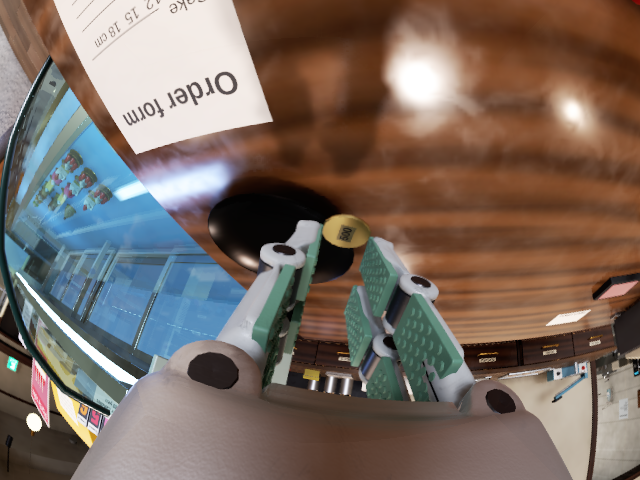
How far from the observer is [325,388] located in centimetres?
152.6

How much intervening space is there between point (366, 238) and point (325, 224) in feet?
0.076

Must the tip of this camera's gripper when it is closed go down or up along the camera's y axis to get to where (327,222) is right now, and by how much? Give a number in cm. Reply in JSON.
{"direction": "up", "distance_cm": 3.2}

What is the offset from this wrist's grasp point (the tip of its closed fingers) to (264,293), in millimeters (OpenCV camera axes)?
(-21, -10, -65)

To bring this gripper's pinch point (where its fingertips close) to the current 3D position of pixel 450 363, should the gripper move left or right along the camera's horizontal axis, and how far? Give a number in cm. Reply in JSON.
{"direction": "right", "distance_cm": 2.4}

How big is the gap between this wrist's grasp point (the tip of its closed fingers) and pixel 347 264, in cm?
13.1

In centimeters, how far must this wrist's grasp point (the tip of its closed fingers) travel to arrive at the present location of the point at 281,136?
10.6

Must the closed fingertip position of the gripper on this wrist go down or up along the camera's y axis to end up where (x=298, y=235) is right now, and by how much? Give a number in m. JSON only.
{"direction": "up", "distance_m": 0.025}

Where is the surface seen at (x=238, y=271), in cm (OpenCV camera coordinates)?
(-11.6, 4.5, 35.4)

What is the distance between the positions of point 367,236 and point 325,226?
2.3 cm

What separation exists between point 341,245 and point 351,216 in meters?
0.024

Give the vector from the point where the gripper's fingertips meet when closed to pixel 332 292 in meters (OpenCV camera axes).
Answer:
(0.010, 0.049, 0.227)

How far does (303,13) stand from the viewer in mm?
95

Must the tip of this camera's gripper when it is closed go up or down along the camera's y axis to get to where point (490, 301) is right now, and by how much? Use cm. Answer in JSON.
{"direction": "down", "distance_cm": 6.4}

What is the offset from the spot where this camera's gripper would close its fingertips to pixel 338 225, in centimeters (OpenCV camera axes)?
(0.2, -3.1, 0.5)

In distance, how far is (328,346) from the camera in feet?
4.791

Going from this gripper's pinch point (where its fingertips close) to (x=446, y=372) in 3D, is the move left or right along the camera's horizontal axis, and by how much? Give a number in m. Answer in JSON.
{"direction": "right", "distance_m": 0.023}

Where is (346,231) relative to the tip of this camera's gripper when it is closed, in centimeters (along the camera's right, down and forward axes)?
(0.6, -2.8, 0.7)

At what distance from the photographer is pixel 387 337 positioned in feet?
0.334

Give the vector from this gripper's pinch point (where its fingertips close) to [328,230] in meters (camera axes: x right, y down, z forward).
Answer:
(-0.003, -0.028, 0.009)
